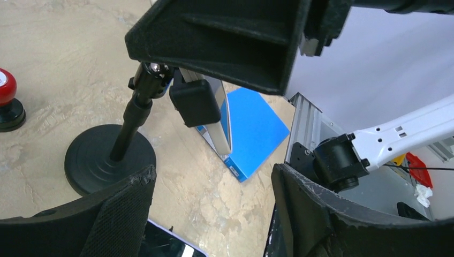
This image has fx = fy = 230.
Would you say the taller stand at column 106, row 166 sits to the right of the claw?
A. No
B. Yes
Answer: A
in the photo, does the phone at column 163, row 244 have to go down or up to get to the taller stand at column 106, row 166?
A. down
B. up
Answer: B
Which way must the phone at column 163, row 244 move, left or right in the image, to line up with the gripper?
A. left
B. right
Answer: B
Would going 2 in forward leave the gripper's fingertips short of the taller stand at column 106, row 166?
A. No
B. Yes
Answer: B
